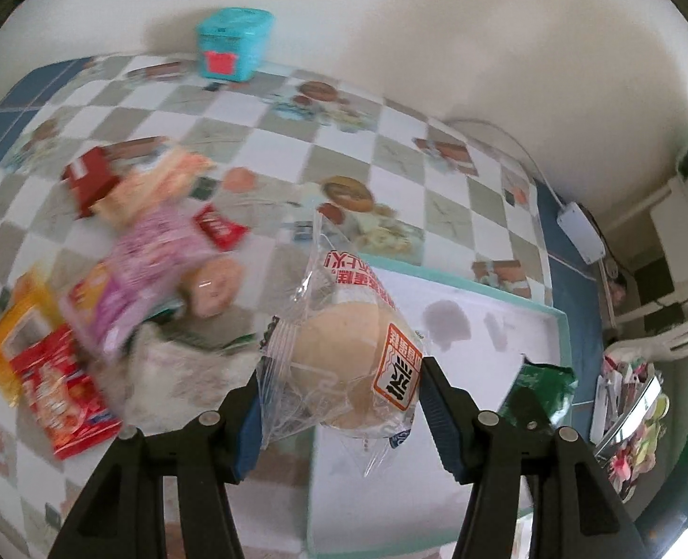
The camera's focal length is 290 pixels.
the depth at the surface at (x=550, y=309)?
272 mm.
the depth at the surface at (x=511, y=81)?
284 mm.
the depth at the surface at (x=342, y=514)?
164 mm.
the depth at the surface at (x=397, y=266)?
222 mm.
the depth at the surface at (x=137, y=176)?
169 mm.
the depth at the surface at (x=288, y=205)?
243 mm.
